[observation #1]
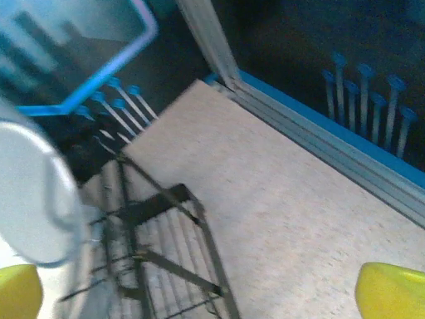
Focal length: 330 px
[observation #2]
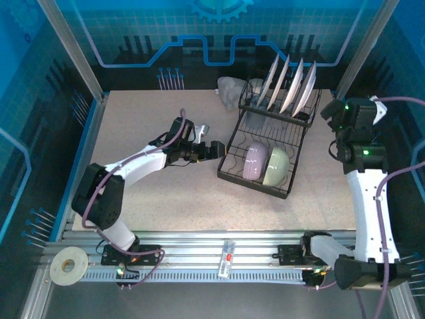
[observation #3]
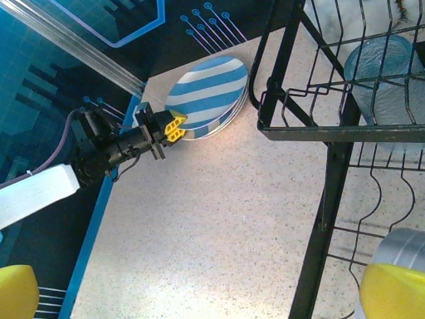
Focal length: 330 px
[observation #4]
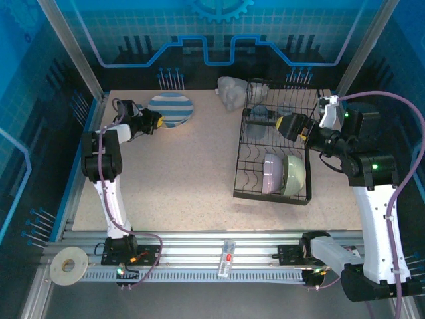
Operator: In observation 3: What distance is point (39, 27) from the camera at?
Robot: 81.8 centimeters
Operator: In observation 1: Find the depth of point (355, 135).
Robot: 49.2 centimeters
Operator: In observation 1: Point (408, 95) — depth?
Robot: 35.4 centimeters
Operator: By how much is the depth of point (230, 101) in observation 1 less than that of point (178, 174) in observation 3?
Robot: 12.4 centimeters
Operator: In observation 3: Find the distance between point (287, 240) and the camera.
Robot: 50.3 centimeters
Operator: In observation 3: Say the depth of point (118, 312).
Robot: 67.5 centimeters
